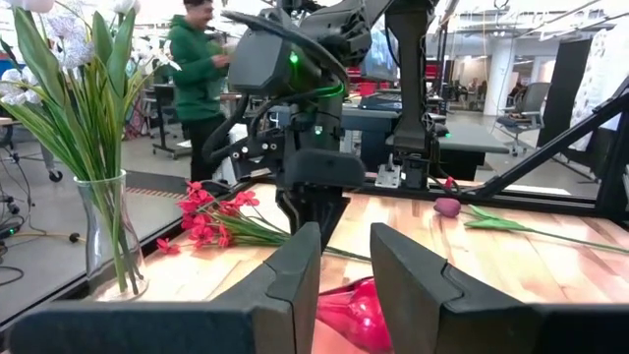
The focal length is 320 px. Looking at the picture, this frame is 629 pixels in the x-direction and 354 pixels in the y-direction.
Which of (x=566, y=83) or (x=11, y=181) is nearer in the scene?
(x=11, y=181)

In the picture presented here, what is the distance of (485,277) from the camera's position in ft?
1.332

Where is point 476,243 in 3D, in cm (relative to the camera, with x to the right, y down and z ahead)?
(24.7, 9.9, 49.1)

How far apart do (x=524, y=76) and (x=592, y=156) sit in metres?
1.595

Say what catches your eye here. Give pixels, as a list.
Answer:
- person (201, 69)

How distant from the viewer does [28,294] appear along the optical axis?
1.612 metres

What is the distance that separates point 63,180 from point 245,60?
399.5cm

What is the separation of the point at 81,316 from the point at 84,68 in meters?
0.327

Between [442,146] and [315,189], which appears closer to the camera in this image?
[315,189]

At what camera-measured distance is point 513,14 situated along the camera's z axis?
4.373 metres

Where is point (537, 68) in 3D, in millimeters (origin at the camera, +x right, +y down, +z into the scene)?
(3124, -1584, 4470)

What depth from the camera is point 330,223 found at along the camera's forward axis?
0.294 m

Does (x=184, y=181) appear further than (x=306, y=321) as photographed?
Yes

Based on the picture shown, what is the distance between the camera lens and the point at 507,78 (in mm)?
4582

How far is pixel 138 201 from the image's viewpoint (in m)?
2.821

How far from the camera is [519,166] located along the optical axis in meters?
0.610

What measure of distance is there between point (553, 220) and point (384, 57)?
77.1 cm

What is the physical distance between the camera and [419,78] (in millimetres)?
571
